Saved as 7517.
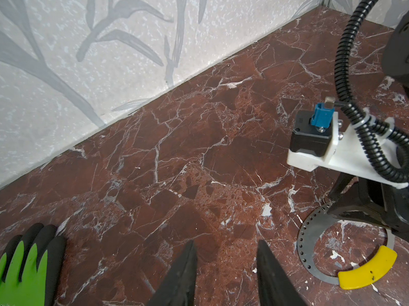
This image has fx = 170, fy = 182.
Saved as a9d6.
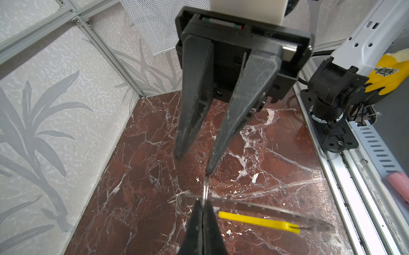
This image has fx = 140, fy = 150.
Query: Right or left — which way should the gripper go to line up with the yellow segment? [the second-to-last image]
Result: right
